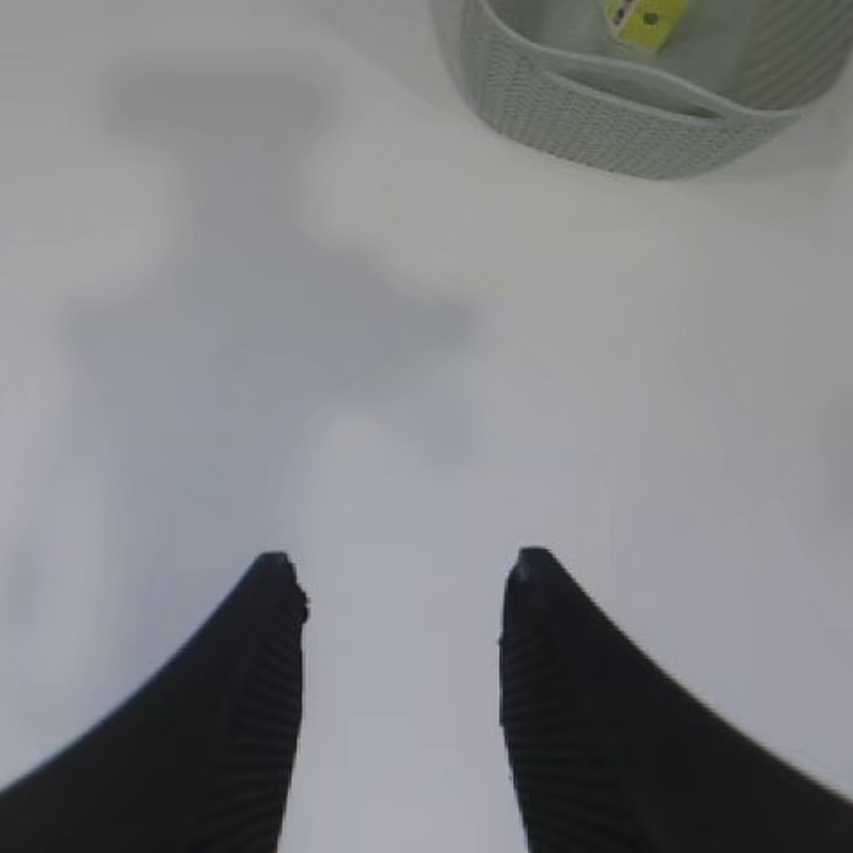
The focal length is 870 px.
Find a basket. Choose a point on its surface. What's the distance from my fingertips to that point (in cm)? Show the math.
Where the fingertips would meet: pixel (398, 575), depth ≈ 12.1 cm
Basket: pixel (745, 66), depth ≈ 40.6 cm
Ahead = object depth − fingertip depth = 40.6 − 12.1 = 28.5 cm
Right of the fingertips ≈ 15.7 cm
Down from the fingertips ≈ -17.6 cm
Straight-line distance = √(ahead² + right² + down²) = √(28.5² + 15.7² + (-17.6)²) = 37.0 cm
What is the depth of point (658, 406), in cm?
38.8
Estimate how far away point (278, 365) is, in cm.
37.9
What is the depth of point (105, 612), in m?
0.355
